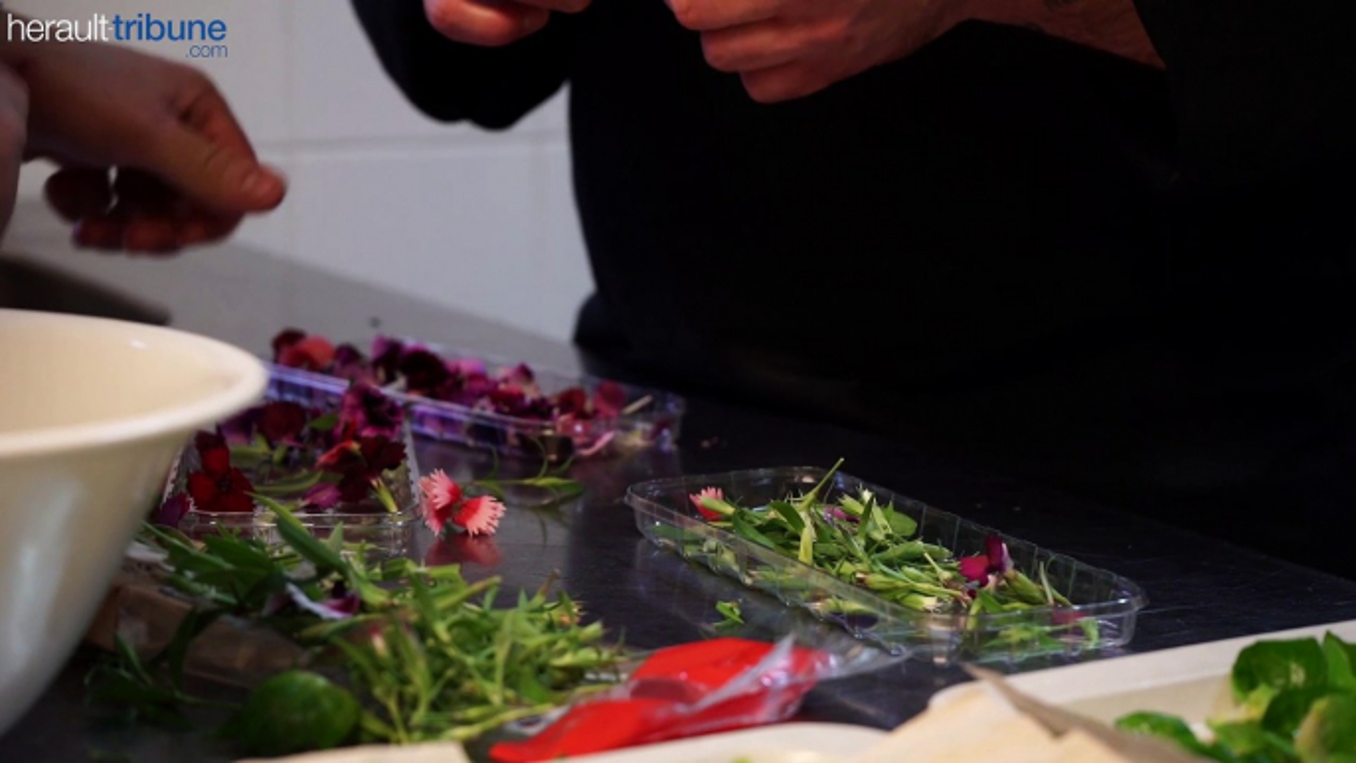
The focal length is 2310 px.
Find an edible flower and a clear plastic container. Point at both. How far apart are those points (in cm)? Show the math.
Edible flower: at (457, 507), depth ≈ 82.7 cm
Clear plastic container: at (872, 609), depth ≈ 71.9 cm
Offset across the image ≈ 14.2 cm
Depth offset = 82.7 − 71.9 = 10.8 cm
Distance = √(offset across the image² + depth offset²) = √(14.2² + 10.8²) = 17.8 cm
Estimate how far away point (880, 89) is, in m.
1.09
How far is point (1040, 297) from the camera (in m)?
1.07
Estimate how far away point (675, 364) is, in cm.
119.4
